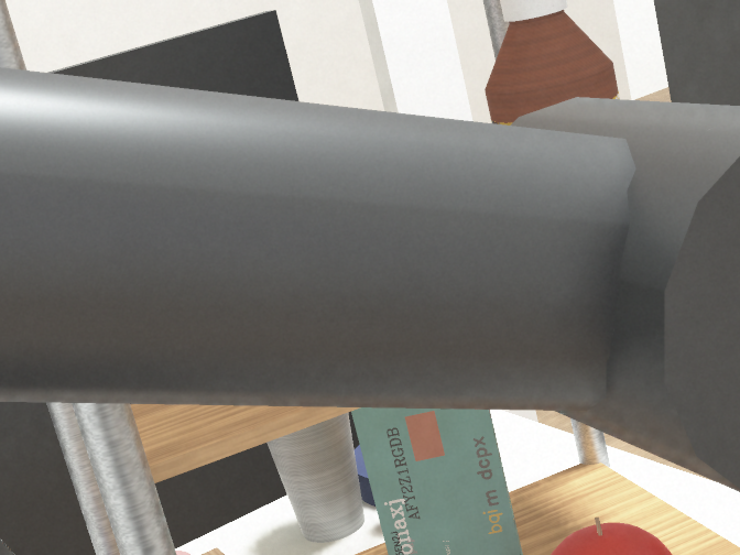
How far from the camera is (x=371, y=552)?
0.908 m

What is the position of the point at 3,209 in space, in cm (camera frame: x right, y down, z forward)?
(-7.4, -1.4, 26.7)

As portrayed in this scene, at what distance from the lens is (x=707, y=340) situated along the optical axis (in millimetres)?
314

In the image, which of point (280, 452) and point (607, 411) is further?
point (280, 452)

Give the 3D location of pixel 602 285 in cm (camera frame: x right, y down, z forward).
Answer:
(5.7, 0.2, 32.1)

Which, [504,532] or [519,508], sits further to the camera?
[519,508]

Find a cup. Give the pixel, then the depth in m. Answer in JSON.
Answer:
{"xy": [322, 479], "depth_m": 0.936}

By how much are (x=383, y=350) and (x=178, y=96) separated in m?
0.075

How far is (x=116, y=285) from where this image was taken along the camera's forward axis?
277 millimetres

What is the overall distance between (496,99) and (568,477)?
0.412 meters

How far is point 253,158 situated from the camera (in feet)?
0.961

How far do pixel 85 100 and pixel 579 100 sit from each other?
0.578ft

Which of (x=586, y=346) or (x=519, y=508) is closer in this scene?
(x=586, y=346)

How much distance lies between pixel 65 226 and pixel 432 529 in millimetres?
522

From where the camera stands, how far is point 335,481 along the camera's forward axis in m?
0.940

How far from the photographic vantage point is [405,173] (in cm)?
30.7

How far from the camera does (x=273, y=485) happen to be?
1.286 metres

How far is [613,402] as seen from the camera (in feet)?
1.120
